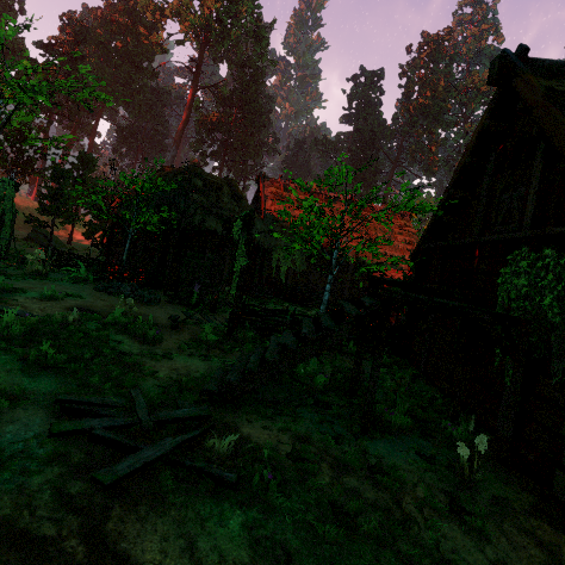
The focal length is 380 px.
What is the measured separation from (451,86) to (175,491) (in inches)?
2808

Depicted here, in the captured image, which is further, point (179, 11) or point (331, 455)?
point (179, 11)

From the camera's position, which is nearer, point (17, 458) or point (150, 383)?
point (17, 458)

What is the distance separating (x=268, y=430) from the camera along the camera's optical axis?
18.4 feet

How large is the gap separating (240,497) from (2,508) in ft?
6.94

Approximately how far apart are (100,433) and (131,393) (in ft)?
3.66

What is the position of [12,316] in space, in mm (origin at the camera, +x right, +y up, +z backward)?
(-5059, -607, -7156)

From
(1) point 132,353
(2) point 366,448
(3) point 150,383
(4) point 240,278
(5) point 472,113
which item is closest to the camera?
(2) point 366,448

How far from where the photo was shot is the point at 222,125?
170ft

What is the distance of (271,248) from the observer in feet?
75.2

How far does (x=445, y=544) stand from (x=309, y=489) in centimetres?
149

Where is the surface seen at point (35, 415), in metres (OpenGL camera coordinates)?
(-3.13, -1.66, -4.95)

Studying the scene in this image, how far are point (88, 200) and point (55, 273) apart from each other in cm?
368

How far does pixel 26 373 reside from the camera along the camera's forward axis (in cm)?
603

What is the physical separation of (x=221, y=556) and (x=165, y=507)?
28.4 inches

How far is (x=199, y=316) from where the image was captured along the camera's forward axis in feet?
43.5

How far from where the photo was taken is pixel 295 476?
469cm

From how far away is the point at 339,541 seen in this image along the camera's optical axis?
3.96 meters

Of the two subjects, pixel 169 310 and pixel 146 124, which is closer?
pixel 169 310

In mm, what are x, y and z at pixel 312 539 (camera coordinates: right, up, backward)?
(295, -2479, -3969)

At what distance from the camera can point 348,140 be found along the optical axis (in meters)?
68.1

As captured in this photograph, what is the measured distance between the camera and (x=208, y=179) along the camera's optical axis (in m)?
19.6

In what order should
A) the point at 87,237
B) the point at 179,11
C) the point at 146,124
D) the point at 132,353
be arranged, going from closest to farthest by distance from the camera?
the point at 132,353 < the point at 87,237 < the point at 179,11 < the point at 146,124
